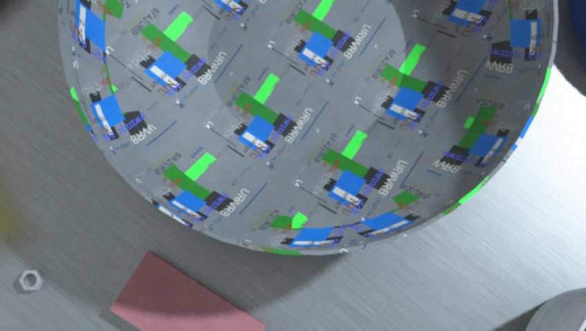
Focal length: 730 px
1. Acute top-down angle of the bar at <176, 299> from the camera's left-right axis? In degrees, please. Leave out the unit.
32
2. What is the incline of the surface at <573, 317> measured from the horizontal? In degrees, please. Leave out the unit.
89
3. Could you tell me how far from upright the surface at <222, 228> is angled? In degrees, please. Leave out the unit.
23
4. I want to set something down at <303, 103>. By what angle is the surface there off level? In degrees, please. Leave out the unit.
0
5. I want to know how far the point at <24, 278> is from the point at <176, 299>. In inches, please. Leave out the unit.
3
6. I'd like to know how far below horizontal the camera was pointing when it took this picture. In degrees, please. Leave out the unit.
81
